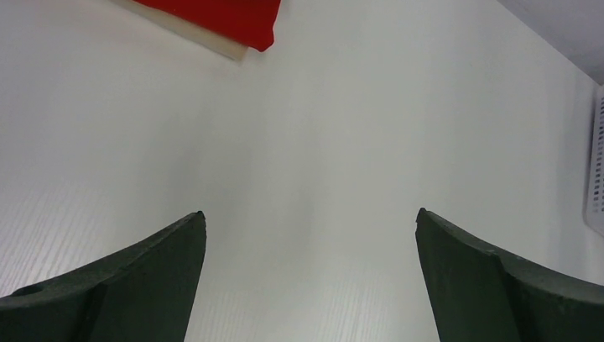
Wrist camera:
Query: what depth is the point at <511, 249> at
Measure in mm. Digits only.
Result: 472
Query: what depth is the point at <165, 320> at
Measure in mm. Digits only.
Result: 108
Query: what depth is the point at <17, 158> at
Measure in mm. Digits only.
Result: 255
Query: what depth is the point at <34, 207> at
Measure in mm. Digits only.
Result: 254
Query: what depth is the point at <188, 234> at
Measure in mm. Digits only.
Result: 127
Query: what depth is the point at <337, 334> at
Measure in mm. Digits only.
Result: 339
